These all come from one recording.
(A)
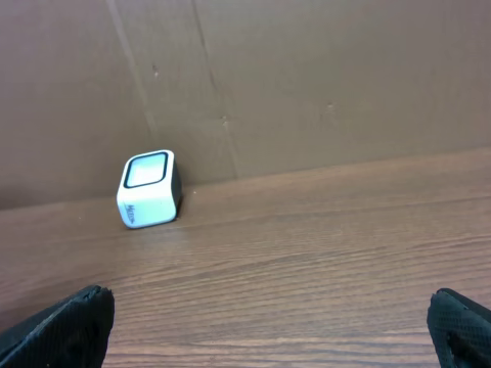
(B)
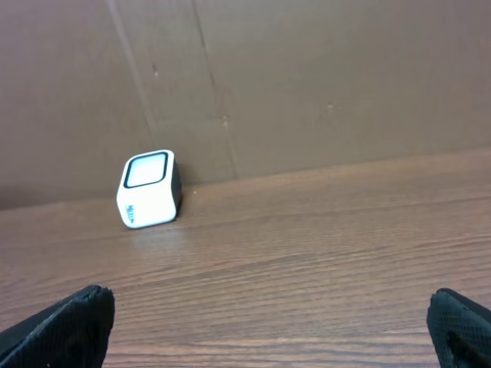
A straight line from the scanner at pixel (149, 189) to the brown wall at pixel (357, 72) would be 15.4 inches long.
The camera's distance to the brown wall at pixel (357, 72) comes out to 21.3 inches.
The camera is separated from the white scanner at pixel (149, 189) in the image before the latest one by 21.4 inches.
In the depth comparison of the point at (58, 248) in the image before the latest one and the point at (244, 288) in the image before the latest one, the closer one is the point at (244, 288) in the image before the latest one.
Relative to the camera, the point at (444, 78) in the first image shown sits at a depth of 20.5 inches.
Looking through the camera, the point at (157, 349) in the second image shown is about 12.9 inches away.
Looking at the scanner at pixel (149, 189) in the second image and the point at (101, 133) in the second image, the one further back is the point at (101, 133) in the second image.
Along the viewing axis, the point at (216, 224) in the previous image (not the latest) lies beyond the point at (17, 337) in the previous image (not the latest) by 17.7 inches.
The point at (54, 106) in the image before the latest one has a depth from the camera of 26.2 inches.
